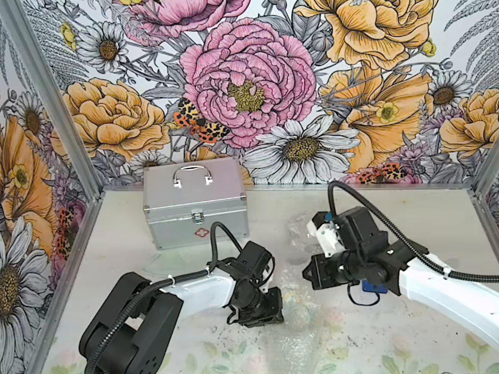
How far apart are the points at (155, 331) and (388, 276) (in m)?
0.348
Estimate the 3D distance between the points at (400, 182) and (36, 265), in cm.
104.5
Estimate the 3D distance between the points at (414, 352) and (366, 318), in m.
0.127
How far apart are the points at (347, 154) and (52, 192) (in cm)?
80.7
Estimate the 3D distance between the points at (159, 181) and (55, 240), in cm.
32.1
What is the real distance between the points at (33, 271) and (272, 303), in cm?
57.9
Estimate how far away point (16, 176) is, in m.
0.899
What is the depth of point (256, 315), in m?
0.847
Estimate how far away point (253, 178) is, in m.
1.258
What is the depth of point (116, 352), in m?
0.502
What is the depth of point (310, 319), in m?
0.911
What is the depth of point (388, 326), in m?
0.950
